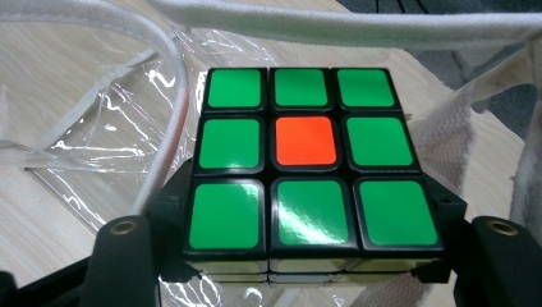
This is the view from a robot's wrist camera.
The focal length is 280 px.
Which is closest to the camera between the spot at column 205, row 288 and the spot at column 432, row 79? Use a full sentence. Of the two, the spot at column 205, row 288 and the spot at column 432, row 79, the one nearest the camera is the spot at column 205, row 288.
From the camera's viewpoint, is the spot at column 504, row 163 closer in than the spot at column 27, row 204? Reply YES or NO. NO
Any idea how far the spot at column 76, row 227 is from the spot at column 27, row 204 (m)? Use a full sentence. Between the spot at column 76, row 227 and the spot at column 27, row 204, the distance is 0.045 meters.
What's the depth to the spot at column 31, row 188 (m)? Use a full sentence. From the viewpoint of this photo, the spot at column 31, row 188 is 0.233 meters away.
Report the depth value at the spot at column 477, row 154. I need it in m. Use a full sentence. In camera coordinates, the spot at column 477, row 154 has a depth of 0.291 meters.
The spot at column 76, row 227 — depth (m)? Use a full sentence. The spot at column 76, row 227 appears at a camera distance of 0.228 meters.
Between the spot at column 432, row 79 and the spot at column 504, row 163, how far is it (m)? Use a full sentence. A straight line from the spot at column 504, row 163 to the spot at column 432, row 79 would be 0.115 meters long.
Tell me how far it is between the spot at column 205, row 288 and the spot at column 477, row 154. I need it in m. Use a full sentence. The real-world distance between the spot at column 205, row 288 and the spot at column 477, row 154 is approximately 0.300 meters.
